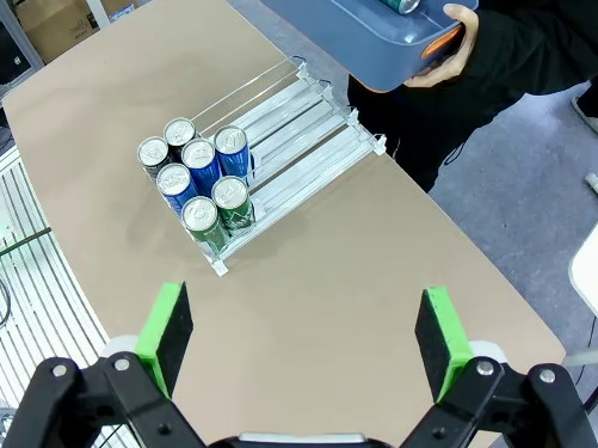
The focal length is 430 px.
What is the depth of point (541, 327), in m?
0.64
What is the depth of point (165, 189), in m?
0.61
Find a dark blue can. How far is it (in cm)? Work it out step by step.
Pixel: (197, 155)
Edge pixels: (191, 173), (216, 160)
Size in the image = sqrt((216 - 191)^2 + (173 - 160)^2) = 28 px
Actual size ≈ 4.3 cm
Distance from the camera = focal length * actual size / size in the image = 430 * 4.3 / 28 = 66.0 cm
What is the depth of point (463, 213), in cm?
170.5
